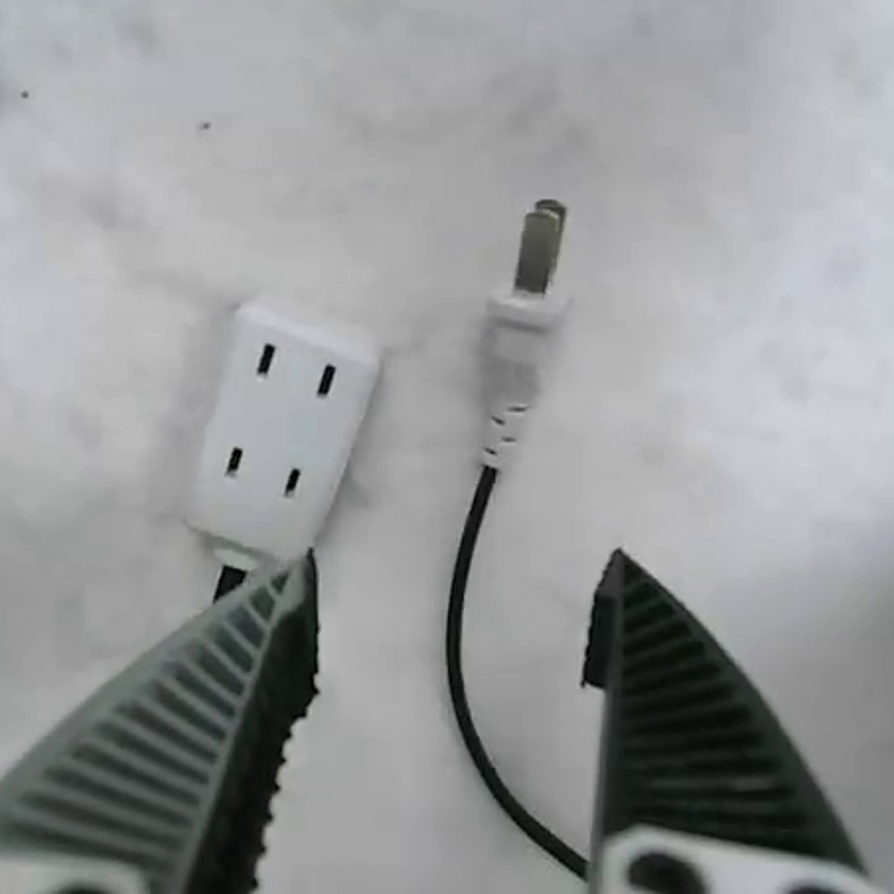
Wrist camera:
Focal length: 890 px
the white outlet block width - 29 millimetres.
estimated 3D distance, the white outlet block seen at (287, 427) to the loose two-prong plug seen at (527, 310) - 55 millimetres.
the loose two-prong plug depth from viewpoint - 184 millimetres.
